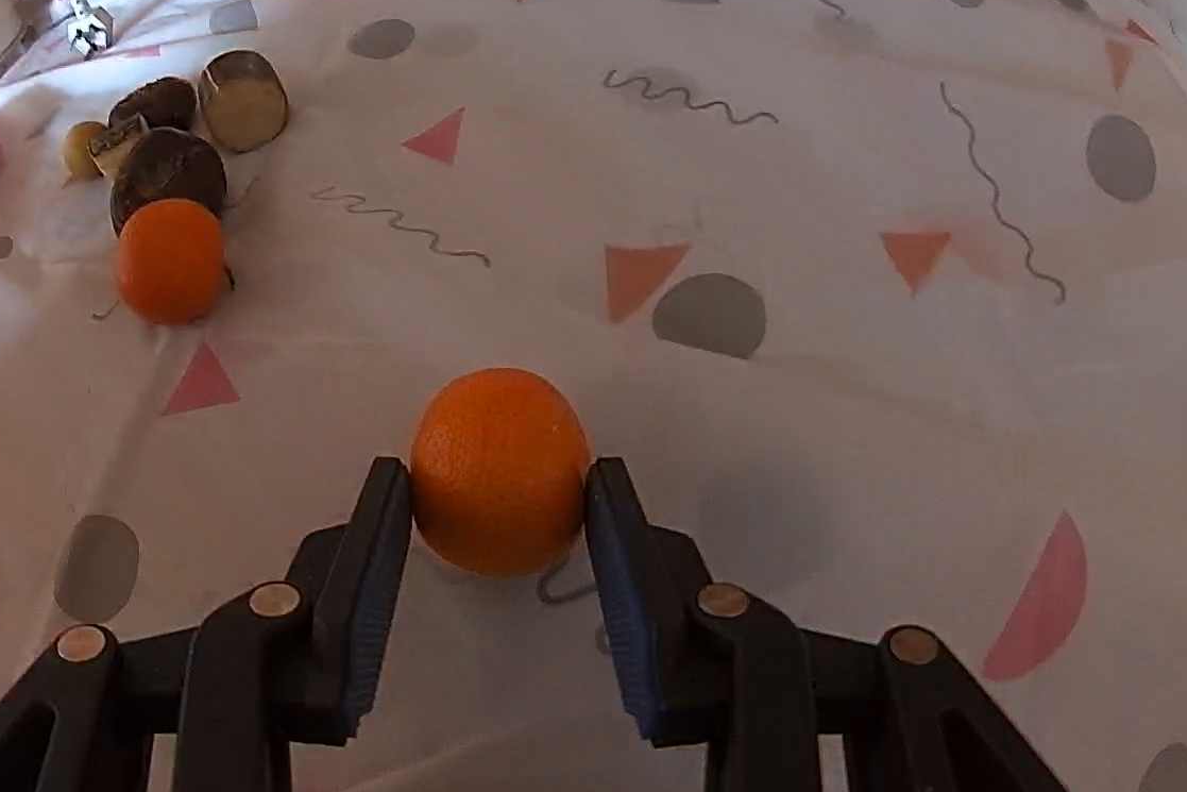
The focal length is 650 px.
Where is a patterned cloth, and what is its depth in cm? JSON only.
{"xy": [932, 263], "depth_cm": 15.8}
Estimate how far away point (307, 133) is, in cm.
24.9
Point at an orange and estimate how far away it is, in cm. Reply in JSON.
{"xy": [501, 454], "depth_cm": 11.1}
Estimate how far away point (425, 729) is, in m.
0.11
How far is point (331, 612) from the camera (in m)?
0.08
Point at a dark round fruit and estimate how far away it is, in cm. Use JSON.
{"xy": [170, 162], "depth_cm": 21.1}
